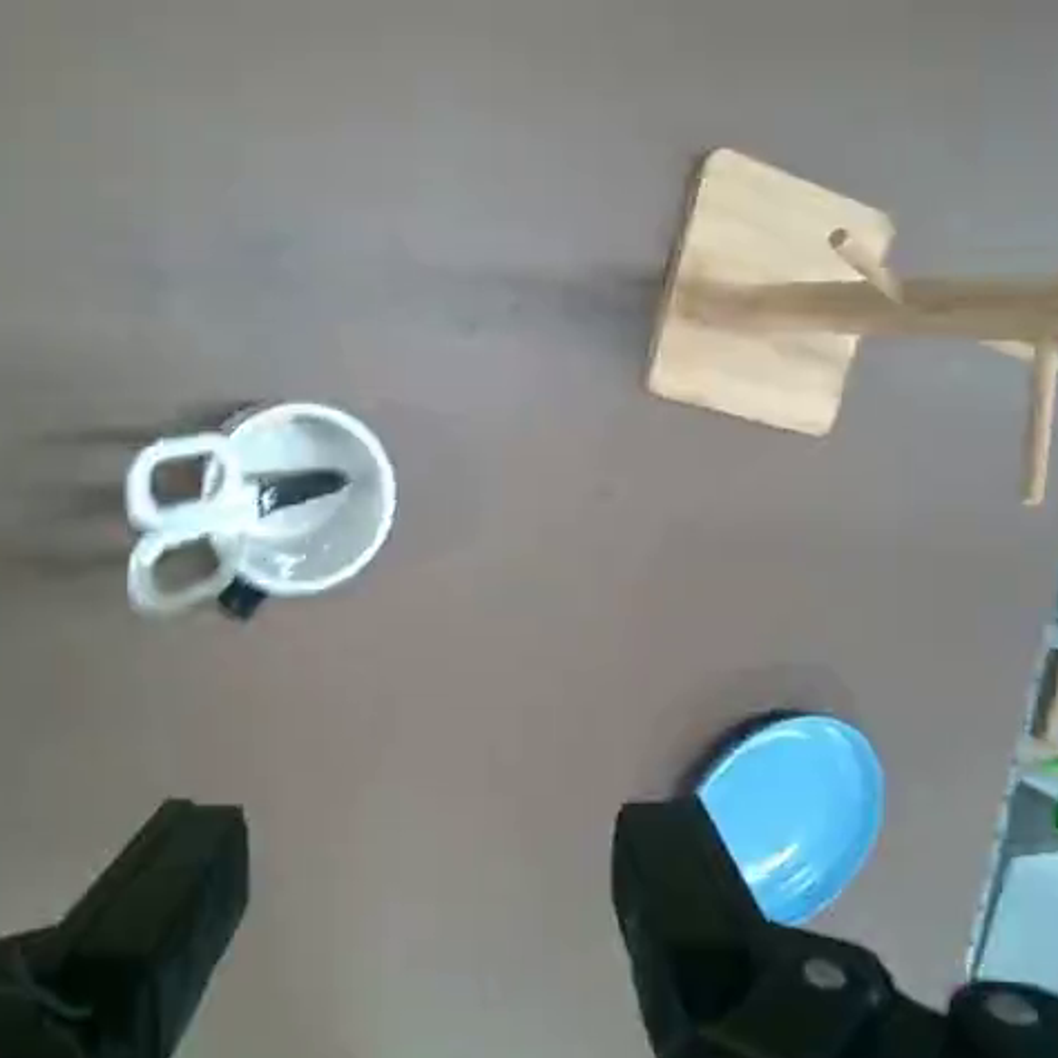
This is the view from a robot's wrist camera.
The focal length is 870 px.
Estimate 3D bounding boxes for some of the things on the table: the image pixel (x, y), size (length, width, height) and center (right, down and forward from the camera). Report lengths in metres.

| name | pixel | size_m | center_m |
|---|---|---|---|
| white mug | [311, 547] | [0.126, 0.096, 0.132] | [-0.135, -0.017, 0.441] |

